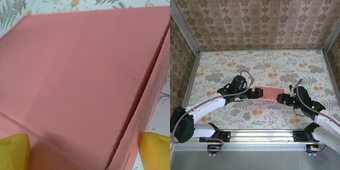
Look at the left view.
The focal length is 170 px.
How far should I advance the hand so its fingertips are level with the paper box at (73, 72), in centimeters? 4.4 centimeters
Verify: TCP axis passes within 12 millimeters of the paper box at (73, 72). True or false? false
